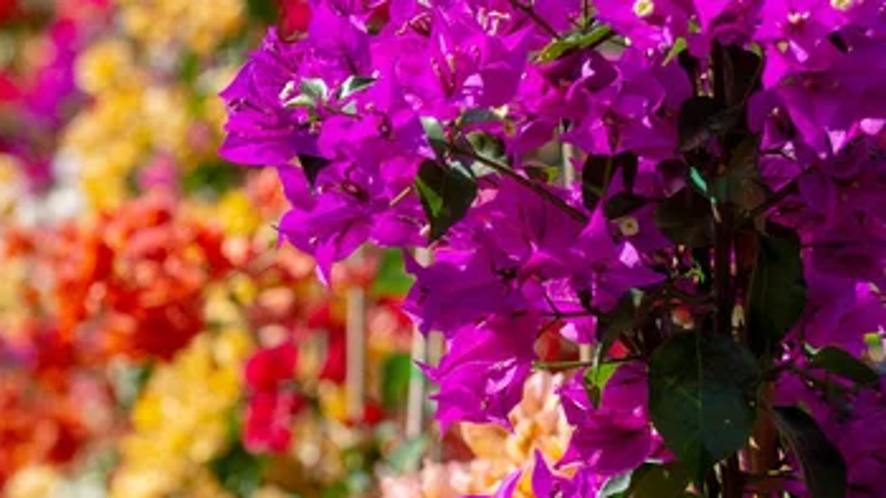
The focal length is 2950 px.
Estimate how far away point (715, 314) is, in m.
1.203
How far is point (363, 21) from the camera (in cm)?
119.6
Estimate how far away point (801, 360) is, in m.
1.235
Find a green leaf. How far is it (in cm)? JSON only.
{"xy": [702, 398], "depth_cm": 114.2}
